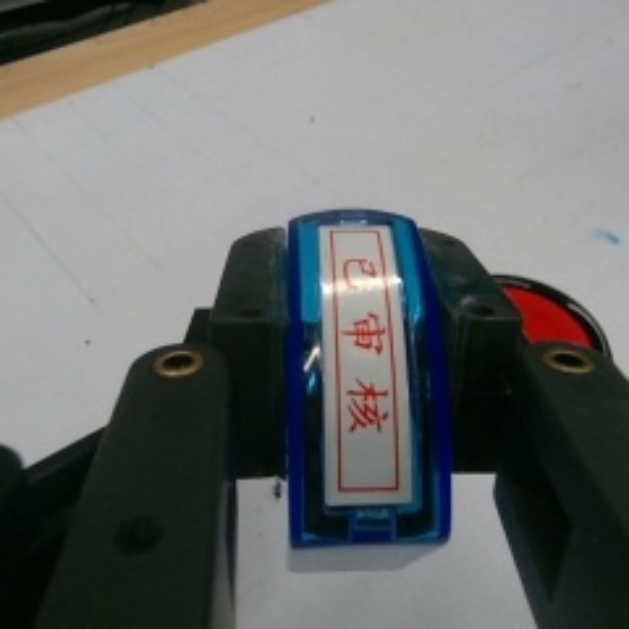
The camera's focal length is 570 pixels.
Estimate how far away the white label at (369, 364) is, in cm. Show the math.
Actual span ≈ 1.3 cm
Edges: (324, 366), (405, 364)
Apparent span = √((405 − 324)² + (366 − 364)²) = 81 px
Depth = focal length × actual span ÷ apparent span = 570 × 1.3 ÷ 81 = 9.1 cm
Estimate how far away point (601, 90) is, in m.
0.343
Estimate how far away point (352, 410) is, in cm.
8.7
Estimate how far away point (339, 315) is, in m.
0.090
